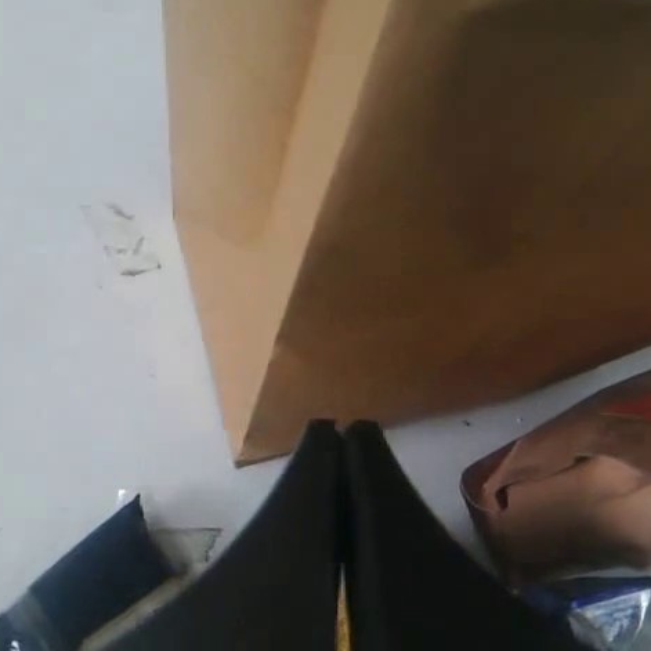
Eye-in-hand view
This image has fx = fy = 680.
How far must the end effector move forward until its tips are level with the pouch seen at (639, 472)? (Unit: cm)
8.5 centimetres
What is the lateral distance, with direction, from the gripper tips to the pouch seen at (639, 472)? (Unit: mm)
Right by 96 millimetres
